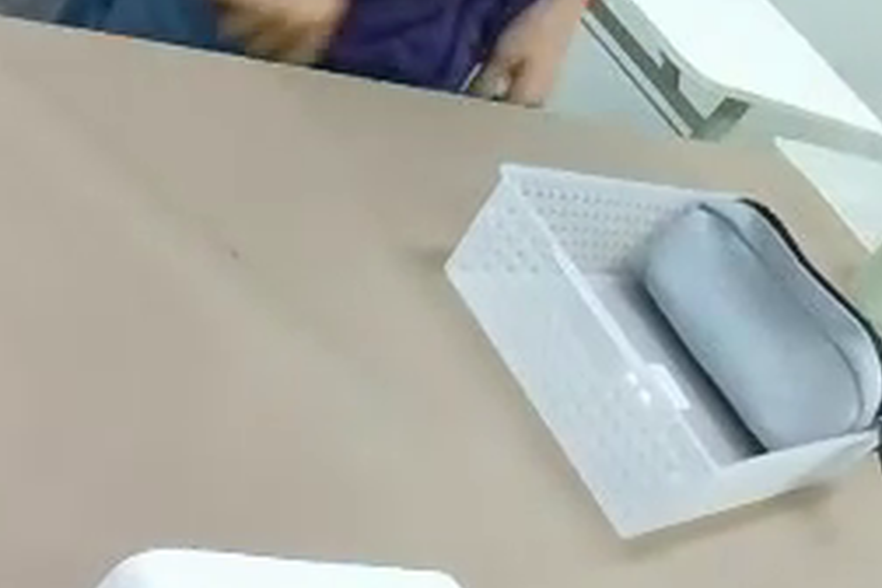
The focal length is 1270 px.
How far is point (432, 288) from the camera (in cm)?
71.8
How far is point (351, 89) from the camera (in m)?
0.842
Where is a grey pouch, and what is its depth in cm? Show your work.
Position in the image: (796, 362)
Edges: (726, 401), (841, 298)
Apparent span = √((841 - 726)² + (401 - 298)²) = 154 px
Real span ≈ 10.3 cm
Distance from the camera = focal length × real span / apparent span = 1270 × 10.3 / 154 = 84.9 cm
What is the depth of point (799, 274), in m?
0.811
